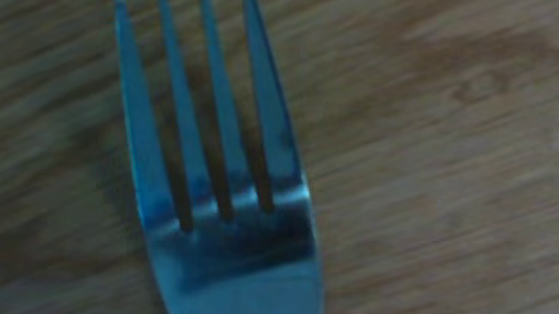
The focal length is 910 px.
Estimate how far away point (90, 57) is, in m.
0.152
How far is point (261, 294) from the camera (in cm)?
14.0
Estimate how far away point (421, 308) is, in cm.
14.6
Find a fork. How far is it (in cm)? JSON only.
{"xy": [238, 270], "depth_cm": 14.1}
